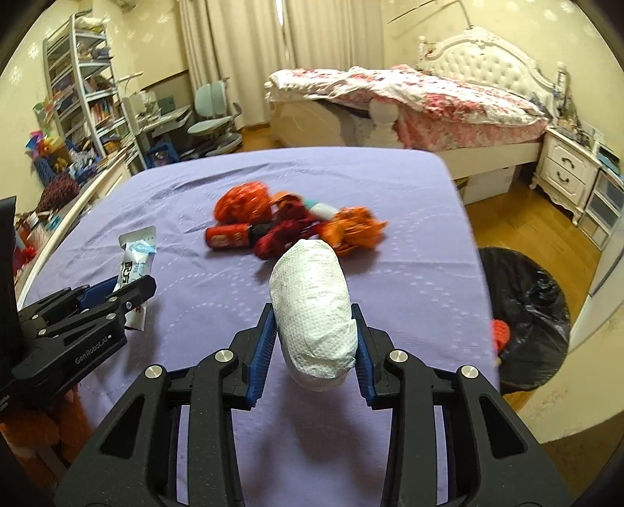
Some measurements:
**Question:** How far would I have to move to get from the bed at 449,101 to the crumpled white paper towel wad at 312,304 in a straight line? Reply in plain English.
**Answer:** Straight-line distance, the bed at 449,101 to the crumpled white paper towel wad at 312,304: 96.7 cm.

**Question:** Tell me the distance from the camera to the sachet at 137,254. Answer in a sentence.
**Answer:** From where the picture was taken, the sachet at 137,254 is about 16.1 cm away.

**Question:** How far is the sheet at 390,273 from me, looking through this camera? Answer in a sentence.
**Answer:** The sheet at 390,273 sits 19.2 cm from the camera.

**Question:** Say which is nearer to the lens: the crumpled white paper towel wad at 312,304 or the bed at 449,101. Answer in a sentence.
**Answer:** Looking at the crumpled white paper towel wad at 312,304 and the bed at 449,101, the camera sits closer to the crumpled white paper towel wad.

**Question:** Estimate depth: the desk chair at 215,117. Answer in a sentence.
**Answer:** In this image, the depth of the desk chair at 215,117 is roughly 210.7 cm.

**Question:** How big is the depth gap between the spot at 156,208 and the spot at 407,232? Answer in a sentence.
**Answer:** The spot at 156,208 sits deeper in the scene than the spot at 407,232, by 11.4 cm.

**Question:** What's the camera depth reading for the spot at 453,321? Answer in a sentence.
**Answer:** The spot at 453,321 is at a depth of 15.0 cm.

